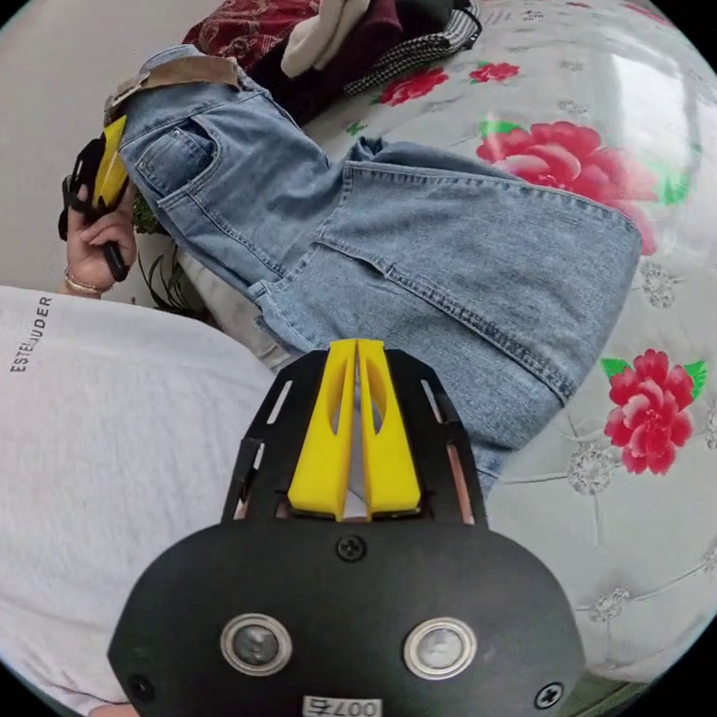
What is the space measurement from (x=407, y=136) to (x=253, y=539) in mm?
386

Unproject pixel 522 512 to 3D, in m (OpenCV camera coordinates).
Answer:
(0.102, 0.095, 0.126)

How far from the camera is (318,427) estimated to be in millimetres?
78

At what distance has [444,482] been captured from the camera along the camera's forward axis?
0.207 feet

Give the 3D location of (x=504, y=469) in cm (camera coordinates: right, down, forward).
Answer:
(9.2, 7.0, 14.0)

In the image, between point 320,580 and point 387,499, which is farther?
point 387,499

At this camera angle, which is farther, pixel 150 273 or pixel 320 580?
pixel 150 273

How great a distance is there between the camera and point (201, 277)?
1.920 feet

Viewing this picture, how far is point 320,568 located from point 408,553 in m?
0.018

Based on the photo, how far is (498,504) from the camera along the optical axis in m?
0.136

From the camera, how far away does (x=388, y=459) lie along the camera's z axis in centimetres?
6.9

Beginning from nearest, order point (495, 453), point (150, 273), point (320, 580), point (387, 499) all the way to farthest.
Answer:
point (320, 580)
point (387, 499)
point (495, 453)
point (150, 273)

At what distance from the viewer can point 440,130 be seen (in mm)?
220

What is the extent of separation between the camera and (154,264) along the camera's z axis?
81.0 cm

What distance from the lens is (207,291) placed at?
523 millimetres

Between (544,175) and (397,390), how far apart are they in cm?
22.0

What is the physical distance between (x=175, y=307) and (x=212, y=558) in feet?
4.253

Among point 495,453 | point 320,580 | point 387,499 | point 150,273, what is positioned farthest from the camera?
point 150,273

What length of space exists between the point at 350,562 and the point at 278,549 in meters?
0.015

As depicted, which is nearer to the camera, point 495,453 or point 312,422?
point 312,422

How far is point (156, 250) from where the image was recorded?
880 millimetres

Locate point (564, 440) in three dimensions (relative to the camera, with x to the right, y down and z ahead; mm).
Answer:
(123, 50, 122)

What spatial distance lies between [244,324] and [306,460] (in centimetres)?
35.7
